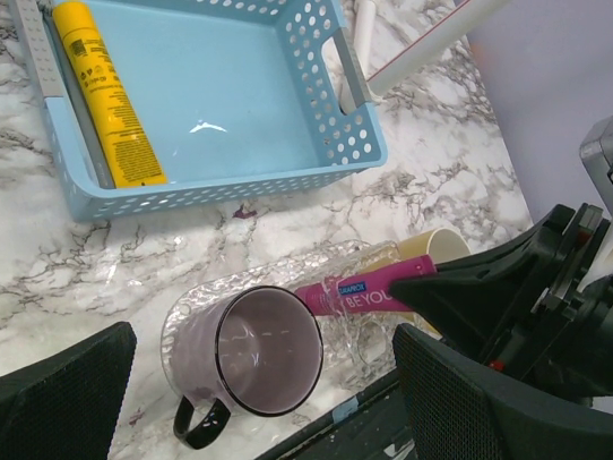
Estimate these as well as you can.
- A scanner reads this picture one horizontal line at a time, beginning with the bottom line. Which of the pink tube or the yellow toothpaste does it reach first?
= the pink tube
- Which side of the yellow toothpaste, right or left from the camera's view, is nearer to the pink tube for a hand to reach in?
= right
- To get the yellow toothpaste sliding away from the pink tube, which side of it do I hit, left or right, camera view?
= right
